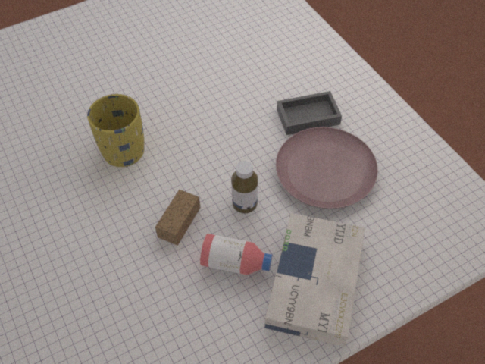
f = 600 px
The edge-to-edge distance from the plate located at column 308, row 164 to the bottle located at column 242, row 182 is 52 mm.
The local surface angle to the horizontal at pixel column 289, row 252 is 0 deg.
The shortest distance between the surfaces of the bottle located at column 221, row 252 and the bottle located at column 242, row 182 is 79 mm.
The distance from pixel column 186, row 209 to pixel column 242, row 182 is 119 mm.
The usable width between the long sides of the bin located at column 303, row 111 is 60 mm.
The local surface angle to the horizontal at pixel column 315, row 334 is 89 deg.
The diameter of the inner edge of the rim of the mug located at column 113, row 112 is 91 mm.
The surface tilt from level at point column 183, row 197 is 0 deg.
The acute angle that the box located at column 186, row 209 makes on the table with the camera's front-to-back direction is 26 deg.
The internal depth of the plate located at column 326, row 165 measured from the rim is 16 mm.
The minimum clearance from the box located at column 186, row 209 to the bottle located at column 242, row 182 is 61 mm.
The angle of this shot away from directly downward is 36 deg.
